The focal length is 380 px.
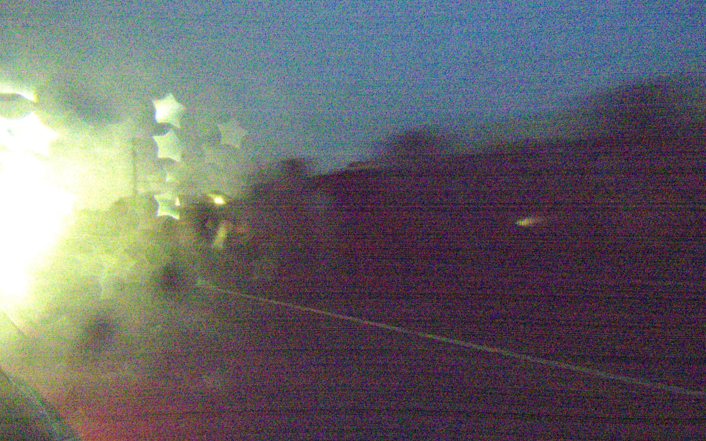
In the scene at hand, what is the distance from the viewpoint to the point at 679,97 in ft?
15.1

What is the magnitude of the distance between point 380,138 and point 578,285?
4227 mm

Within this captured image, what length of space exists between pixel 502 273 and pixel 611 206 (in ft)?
5.28

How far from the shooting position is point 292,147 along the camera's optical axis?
9470 mm

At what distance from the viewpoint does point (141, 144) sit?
33512 mm

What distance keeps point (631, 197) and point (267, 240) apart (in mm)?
7591

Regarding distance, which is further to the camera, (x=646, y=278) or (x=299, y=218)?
(x=299, y=218)

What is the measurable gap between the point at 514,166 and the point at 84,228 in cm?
2767

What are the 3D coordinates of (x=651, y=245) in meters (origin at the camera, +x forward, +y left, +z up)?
(4.79, -3.67, -0.30)

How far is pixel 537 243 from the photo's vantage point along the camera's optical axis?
564 cm

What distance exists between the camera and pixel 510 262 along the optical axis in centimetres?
599

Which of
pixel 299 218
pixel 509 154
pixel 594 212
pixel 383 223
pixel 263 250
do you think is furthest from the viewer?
pixel 263 250

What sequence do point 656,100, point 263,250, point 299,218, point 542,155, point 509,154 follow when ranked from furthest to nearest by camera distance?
point 263,250 → point 299,218 → point 509,154 → point 542,155 → point 656,100

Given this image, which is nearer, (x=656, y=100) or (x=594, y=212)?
(x=656, y=100)

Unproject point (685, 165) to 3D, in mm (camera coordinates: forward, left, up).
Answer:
(4607, -3925, 633)

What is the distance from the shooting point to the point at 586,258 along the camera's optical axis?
5.24m

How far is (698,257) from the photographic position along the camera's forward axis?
4.58m

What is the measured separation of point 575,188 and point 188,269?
10488mm

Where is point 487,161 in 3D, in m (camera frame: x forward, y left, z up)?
(6.13, -2.13, 0.91)

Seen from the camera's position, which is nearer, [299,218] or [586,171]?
[586,171]

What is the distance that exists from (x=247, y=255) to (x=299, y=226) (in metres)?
1.80

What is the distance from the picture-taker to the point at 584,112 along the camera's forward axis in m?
5.50

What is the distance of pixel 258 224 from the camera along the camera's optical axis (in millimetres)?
10083
